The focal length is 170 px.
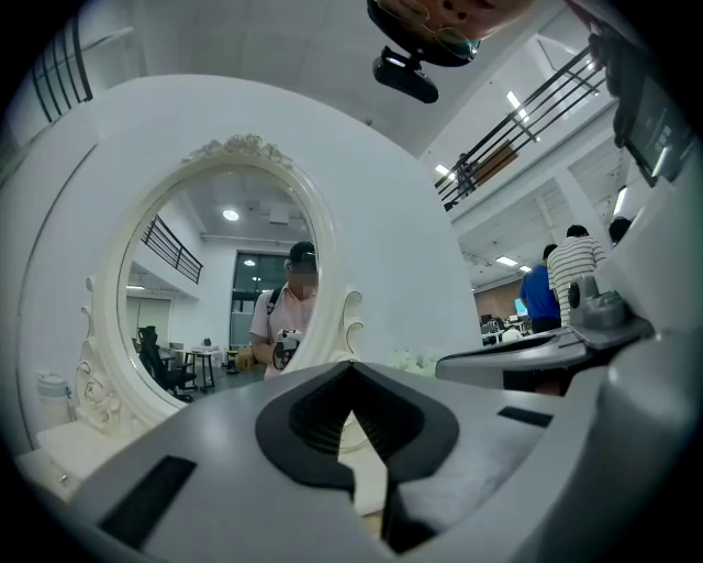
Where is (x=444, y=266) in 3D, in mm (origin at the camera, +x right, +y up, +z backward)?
(359, 54, -584)

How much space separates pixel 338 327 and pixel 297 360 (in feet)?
0.31

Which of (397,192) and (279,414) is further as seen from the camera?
(397,192)

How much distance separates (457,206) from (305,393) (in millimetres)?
3437

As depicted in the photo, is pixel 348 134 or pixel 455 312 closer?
pixel 455 312

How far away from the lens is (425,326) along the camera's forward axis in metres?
0.44

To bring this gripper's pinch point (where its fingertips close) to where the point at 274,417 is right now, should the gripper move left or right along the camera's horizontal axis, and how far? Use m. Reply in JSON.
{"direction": "left", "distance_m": 0.037}

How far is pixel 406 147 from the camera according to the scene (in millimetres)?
3602

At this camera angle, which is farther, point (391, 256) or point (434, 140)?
point (434, 140)

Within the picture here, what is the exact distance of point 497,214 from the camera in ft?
6.54

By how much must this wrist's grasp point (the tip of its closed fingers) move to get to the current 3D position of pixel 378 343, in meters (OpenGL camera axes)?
(0.055, -0.088, -0.246)

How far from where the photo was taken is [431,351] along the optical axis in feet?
1.38

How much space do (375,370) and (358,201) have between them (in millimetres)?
481

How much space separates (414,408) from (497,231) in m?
3.90

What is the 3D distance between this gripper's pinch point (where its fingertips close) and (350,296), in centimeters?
21.4

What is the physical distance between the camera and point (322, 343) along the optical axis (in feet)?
0.90

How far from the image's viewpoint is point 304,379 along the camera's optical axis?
0.08 metres

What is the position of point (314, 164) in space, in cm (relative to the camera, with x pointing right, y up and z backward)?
(-11.1, 36.0, -44.4)

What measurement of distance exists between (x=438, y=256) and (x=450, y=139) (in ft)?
15.94

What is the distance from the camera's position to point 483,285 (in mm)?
4820

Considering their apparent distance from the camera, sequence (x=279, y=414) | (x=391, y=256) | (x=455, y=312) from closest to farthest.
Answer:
(x=279, y=414)
(x=391, y=256)
(x=455, y=312)

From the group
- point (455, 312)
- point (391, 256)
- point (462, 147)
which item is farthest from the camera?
point (462, 147)

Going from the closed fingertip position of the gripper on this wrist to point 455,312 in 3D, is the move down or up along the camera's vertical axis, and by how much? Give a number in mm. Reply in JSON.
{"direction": "down", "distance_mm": 62}

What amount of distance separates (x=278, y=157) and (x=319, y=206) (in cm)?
18.8

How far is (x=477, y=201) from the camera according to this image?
2129 millimetres

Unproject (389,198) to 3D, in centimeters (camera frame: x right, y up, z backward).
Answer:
(14.1, 29.9, -55.6)

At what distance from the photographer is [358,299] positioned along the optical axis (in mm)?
333
